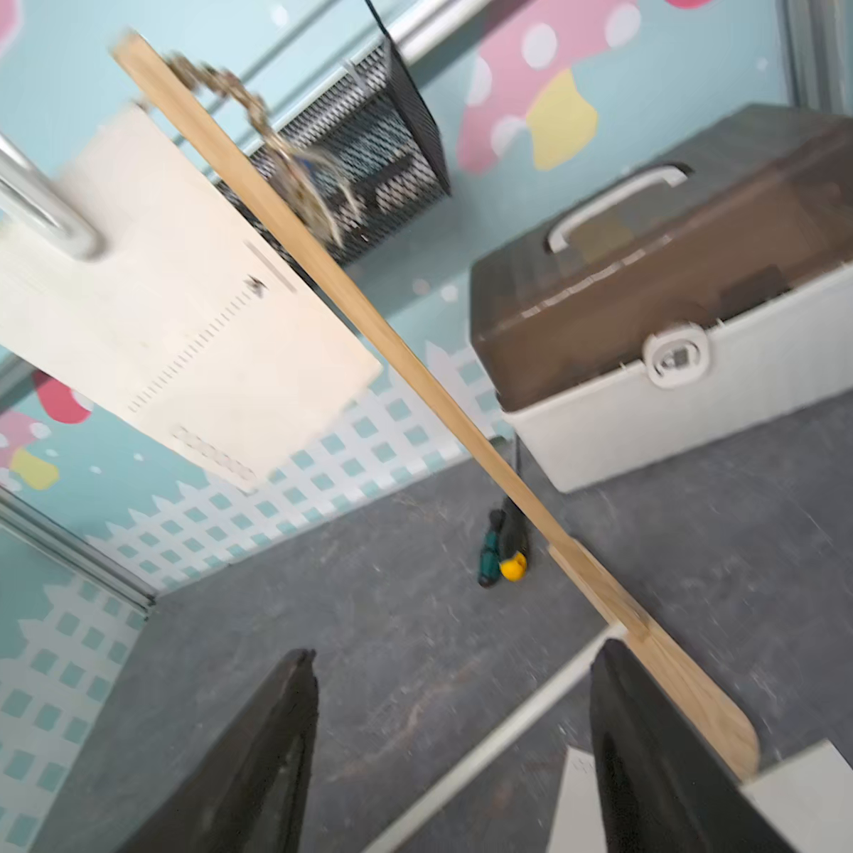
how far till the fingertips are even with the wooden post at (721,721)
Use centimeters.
Around 14.2 cm to go.
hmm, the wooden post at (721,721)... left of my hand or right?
Right, I think.
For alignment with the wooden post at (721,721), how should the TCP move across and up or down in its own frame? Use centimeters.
Move the gripper 18.5 cm to the right and 23.2 cm down.
